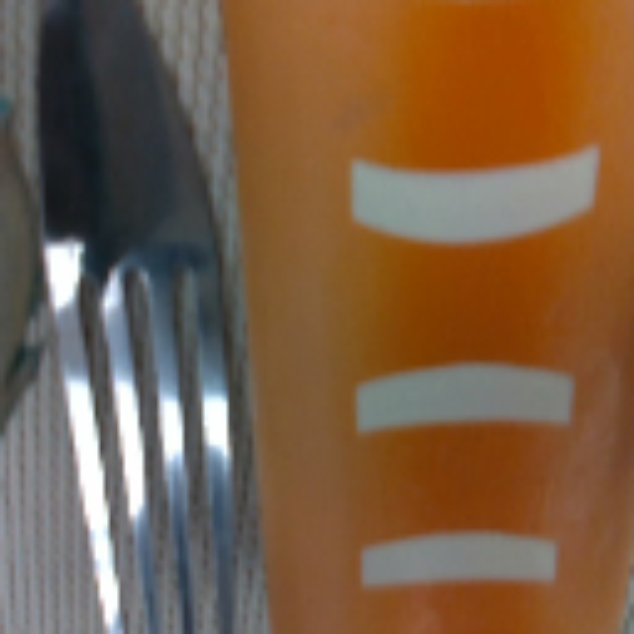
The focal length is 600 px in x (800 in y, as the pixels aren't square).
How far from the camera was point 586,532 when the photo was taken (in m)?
0.063

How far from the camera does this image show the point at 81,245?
0.329ft

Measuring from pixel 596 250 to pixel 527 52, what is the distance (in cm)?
1.5

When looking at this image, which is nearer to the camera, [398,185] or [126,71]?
[398,185]

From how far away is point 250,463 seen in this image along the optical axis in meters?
0.114

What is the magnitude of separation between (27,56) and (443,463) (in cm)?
7.9

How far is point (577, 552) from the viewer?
0.207 feet

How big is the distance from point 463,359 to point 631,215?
17 millimetres

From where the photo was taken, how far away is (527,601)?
63 mm

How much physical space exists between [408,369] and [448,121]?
1.7 centimetres

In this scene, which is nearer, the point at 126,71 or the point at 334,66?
the point at 334,66

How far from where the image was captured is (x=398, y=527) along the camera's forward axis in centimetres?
6.1

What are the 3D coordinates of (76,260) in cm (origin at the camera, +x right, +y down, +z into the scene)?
(-4.0, -0.8, 10.1)

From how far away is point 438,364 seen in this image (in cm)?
5.4

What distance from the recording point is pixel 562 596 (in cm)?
6.4

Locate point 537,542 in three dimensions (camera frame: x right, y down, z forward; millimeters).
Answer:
(22, 17, 61)

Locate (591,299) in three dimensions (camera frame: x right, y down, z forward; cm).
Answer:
(2.4, -0.2, 5.4)

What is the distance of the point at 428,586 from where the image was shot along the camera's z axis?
63mm

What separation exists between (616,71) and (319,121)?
0.023 meters

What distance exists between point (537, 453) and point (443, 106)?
0.027 m
